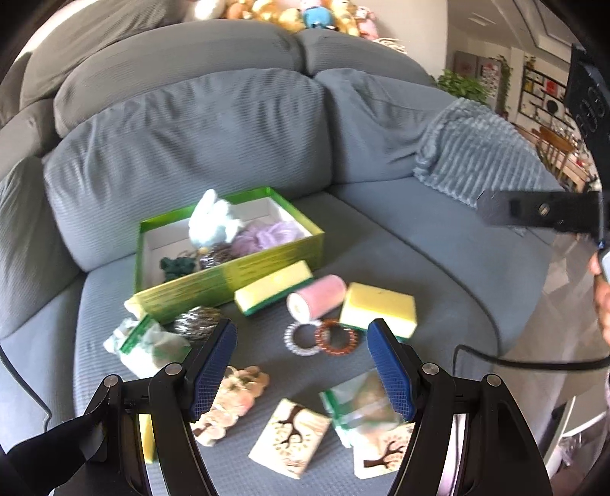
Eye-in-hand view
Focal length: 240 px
Question: What camera-frame translation would place the grey sofa cushion at pixel (380, 118) exactly where the pink hair roller at pixel (314, 300) is (left/right, up/down, forward/back)?
[1] 0.194 metres to the right, then 0.428 metres up, then 0.254 metres back [2] 0.194 metres to the right, then 0.428 metres down, then 0.254 metres back [3] 0.194 metres to the left, then 0.428 metres up, then 0.254 metres back [4] 0.194 metres to the left, then 0.428 metres down, then 0.254 metres back
Answer: 4

Question: So the gripper opens to 0.02 metres. Is the pink hair roller narrow enough for it?
[1] No [2] Yes
Answer: 1

